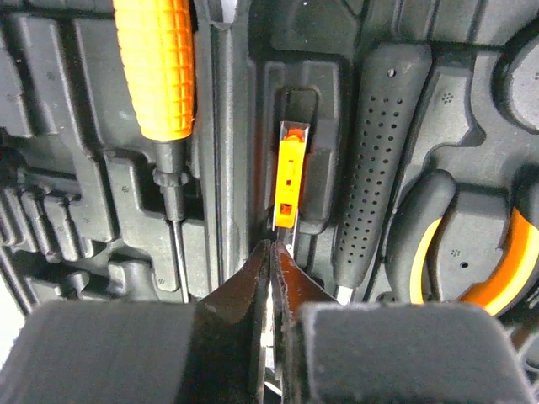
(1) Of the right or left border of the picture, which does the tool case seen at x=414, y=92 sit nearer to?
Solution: Right
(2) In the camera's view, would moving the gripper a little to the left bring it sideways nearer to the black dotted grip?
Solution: No
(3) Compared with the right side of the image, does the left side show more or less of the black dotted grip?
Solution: Less
